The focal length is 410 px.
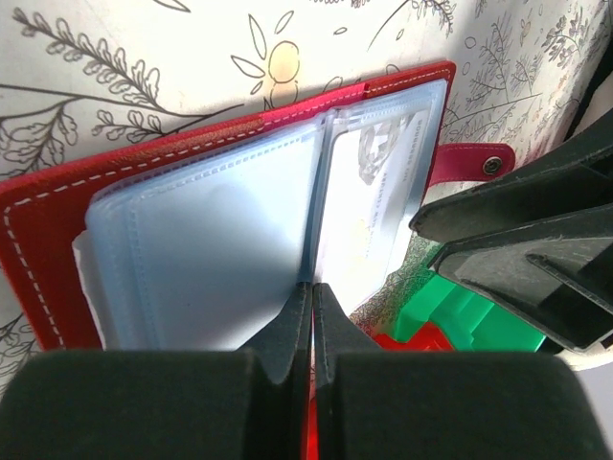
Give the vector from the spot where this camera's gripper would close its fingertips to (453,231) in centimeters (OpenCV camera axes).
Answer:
(6.3, -2.0, 3.3)

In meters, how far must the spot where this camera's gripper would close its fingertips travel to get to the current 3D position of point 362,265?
0.031

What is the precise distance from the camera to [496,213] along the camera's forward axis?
17.7cm

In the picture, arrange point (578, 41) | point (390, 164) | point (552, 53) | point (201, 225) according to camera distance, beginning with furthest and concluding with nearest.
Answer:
point (578, 41) > point (552, 53) > point (390, 164) > point (201, 225)

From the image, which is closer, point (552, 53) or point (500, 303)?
point (500, 303)

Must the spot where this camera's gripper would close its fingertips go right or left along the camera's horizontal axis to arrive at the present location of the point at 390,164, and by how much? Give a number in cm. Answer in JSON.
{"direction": "right", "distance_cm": 2.7}

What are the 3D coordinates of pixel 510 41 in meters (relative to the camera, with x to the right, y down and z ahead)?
(0.100, -0.092, 0.198)

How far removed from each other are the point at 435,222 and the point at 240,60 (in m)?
0.117

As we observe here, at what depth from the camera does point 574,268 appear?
0.158m

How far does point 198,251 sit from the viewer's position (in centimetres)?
10.1

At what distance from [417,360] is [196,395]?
0.018m

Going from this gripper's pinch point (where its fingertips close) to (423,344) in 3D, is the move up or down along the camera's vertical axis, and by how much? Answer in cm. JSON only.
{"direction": "down", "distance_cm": 4.3}

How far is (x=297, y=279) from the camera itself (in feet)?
0.471

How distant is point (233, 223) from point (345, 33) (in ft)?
0.198

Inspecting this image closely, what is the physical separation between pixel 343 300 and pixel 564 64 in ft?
0.843

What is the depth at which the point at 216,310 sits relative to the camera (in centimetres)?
11.7

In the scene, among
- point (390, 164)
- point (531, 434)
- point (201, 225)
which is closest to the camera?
point (531, 434)

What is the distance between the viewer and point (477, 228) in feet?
0.594

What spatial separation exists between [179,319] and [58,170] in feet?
0.158

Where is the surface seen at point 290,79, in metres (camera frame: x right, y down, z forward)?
(-0.004, -0.039, 0.106)

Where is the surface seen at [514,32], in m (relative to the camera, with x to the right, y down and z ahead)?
(0.102, -0.097, 0.197)

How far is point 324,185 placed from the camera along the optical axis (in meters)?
0.126

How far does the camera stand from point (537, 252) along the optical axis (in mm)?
152

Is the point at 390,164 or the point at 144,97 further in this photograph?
the point at 390,164

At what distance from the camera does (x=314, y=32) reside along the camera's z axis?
4.10 inches

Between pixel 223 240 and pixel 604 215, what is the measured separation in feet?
0.446

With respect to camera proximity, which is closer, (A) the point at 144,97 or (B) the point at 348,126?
(A) the point at 144,97
